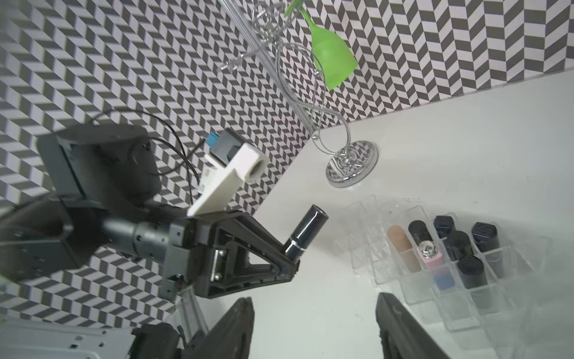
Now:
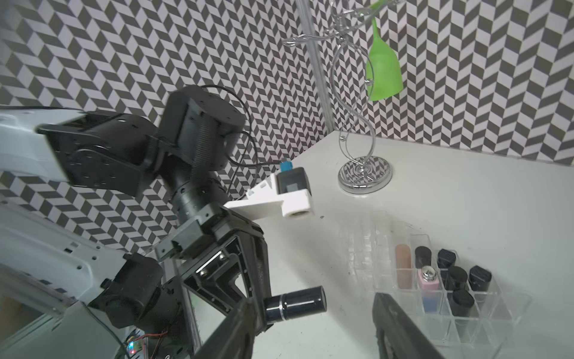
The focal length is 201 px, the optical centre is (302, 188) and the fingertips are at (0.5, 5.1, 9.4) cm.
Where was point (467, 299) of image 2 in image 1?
[476, 265]
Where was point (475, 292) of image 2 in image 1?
[485, 253]
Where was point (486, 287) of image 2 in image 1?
[497, 243]
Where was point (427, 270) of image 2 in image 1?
[426, 246]
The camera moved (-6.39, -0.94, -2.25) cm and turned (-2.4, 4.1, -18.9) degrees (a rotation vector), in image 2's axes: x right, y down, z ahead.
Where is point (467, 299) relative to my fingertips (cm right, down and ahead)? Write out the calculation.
Match in image 1: (476, 265)
Lens distortion: small
Without the rotation = (476, 265) rotated by (2.4, -4.1, 18.9) degrees = (420, 298)
Disparity in x = 420 - 467 = -47 px
Pixels from centre = 420 - 302 = 118 px
Depth = (focal length * move right - pixels from centre * move ahead) / disparity = (201 * (-6.39) - 118 * (-2.25)) / (-47) = (-1284.39 - (-265.5)) / (-47) = -1018.89 / (-47) = 21.7 cm
Right of the camera ~ 17.9 cm
Down from the camera ~ 11.2 cm
From the fingertips = (right, down, depth) - fingertips = (17.9, 11.2, 21.7) - (0.5, 5.1, 9.4) = (17.4, 6.1, 12.3) cm
Between the fingers? no
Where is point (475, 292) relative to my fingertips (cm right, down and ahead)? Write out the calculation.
Match in image 1: (485, 253)
Lens distortion: small
Without the rotation = (485, 253) rotated by (2.4, -4.1, 18.9) degrees = (431, 290)
Disparity in x = 431 - 475 = -44 px
Pixels from centre = 431 - 302 = 129 px
Depth = (focal length * move right - pixels from centre * move ahead) / disparity = (201 * (-6.39) - 129 * (-2.25)) / (-44) = (-1284.39 - (-290.25)) / (-44) = -994.14 / (-44) = 22.6 cm
Right of the camera ~ 19.5 cm
Down from the camera ~ 10.9 cm
From the fingertips = (right, down, depth) - fingertips = (19.5, 10.9, 22.6) - (0.5, 5.1, 9.4) = (19.0, 5.8, 13.2) cm
Between the fingers? no
